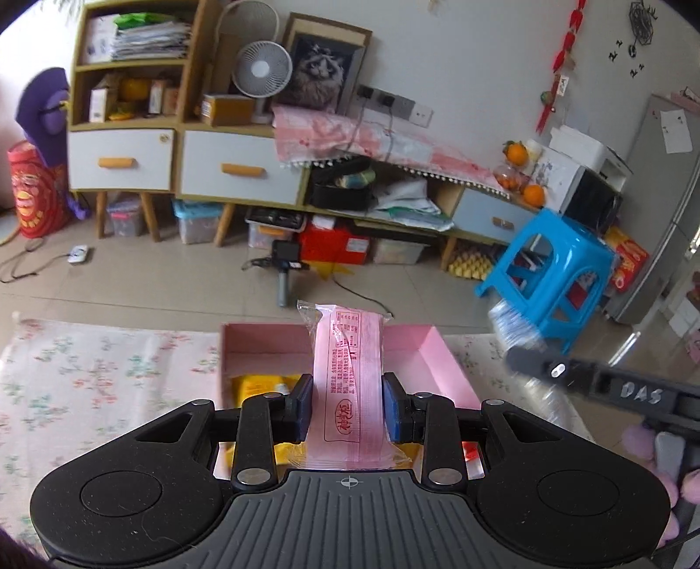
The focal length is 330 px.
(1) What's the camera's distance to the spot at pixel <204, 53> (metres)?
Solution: about 0.667 m
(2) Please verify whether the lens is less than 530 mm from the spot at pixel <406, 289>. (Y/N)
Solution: N
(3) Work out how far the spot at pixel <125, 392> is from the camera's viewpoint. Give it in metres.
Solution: about 0.256 m
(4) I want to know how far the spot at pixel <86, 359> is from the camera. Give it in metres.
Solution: about 0.262 m
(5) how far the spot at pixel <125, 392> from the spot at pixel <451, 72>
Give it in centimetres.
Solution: about 137.6 cm
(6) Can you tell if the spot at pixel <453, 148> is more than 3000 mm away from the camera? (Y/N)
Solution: N
